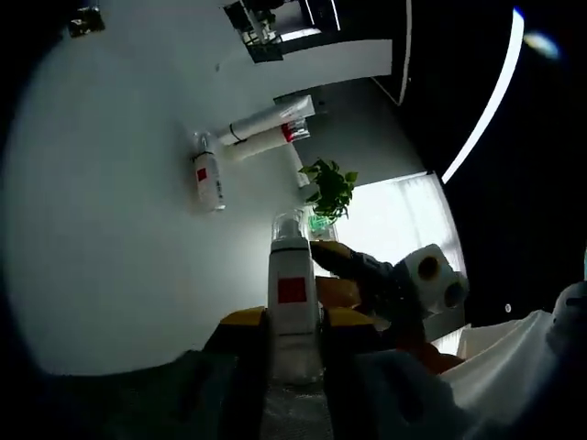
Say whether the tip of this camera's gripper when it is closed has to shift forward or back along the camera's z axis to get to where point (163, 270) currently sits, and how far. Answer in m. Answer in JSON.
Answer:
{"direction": "forward", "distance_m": 0.033}

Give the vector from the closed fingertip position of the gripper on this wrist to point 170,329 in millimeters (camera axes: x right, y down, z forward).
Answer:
(-122, 58, 13)

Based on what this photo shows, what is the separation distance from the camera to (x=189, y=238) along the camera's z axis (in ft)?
0.685

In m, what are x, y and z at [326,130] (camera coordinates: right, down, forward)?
(0.484, -1.431, 2.841)

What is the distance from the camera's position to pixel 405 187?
248.8cm

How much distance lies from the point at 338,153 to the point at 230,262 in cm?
275.7

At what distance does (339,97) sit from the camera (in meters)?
2.970

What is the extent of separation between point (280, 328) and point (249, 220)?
0.321 m

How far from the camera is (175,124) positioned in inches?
8.16

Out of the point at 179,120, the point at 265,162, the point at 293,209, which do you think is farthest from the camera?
the point at 293,209

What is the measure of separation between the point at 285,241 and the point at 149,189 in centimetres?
15.8

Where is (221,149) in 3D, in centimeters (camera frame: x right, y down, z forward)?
(-14.2, -13.2, 32.9)

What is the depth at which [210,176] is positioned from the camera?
0.237 meters

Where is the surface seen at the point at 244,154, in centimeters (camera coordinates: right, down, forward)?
(-10.7, -13.4, 37.0)

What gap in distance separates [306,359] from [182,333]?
155mm

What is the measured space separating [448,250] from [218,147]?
9.778ft

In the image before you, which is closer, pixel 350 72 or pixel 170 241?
pixel 170 241

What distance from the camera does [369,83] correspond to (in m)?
3.007

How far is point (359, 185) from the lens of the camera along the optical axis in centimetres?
257.7

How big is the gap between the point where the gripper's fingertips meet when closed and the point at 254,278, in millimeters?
245

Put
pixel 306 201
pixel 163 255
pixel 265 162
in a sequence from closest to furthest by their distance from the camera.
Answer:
pixel 163 255 < pixel 265 162 < pixel 306 201

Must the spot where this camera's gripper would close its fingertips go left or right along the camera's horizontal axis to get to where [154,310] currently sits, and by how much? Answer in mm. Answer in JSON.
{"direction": "left", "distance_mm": 130}

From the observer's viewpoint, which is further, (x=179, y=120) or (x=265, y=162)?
(x=265, y=162)

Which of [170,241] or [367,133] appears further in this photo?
[367,133]

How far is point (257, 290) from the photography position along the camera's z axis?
0.346m

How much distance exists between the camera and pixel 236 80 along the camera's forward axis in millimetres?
462

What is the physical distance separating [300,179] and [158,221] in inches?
46.79
